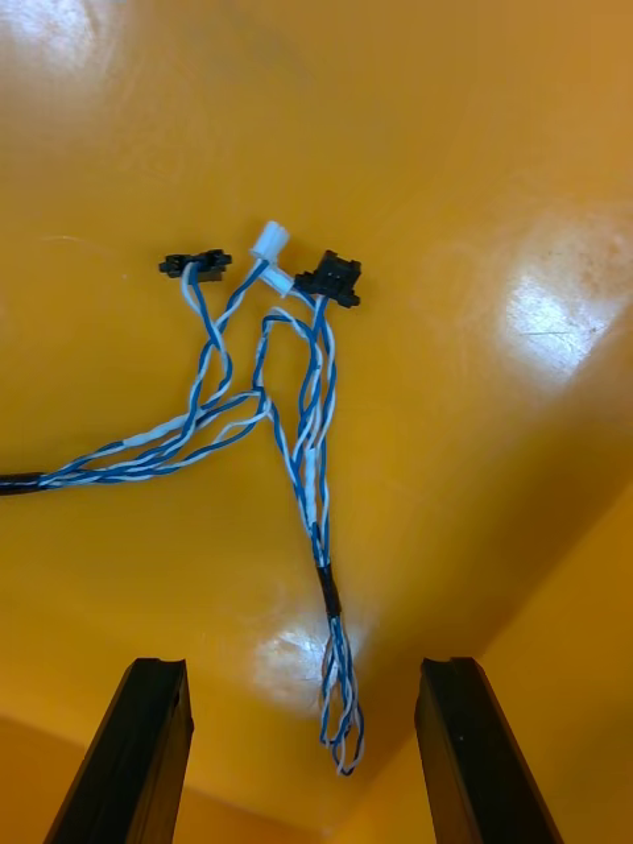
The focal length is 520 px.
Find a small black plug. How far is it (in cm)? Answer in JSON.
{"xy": [332, 277], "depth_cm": 11.5}
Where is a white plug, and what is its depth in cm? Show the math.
Pixel: (273, 239)
Endpoints: (267, 223), (274, 287)
Size in the image = √((274 - 267)² + (287 - 223)²) = 64 px
Actual size ≈ 1.4 cm
Depth = focal length × actual size / size in the image = 520 × 1.4 / 64 = 11.4 cm
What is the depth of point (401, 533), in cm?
14.7
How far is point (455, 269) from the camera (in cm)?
12.4
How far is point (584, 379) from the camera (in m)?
0.134
